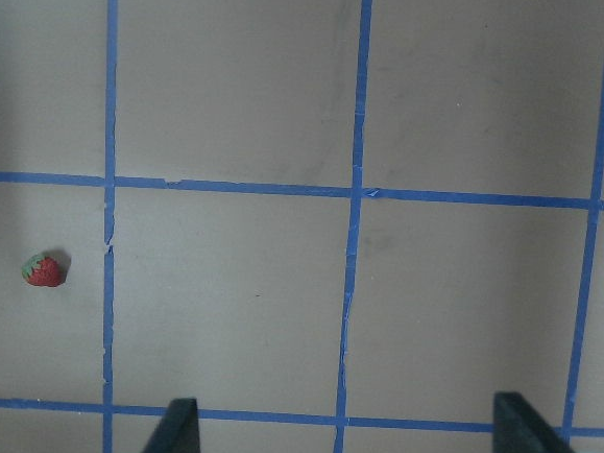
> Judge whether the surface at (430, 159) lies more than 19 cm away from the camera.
yes
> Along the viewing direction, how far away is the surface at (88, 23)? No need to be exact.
It's about 46 cm away.
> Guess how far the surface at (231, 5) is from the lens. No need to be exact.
The camera is 46 cm from the surface at (231, 5).
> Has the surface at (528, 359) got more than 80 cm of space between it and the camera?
no
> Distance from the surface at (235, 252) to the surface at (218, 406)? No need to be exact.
roughly 16 cm
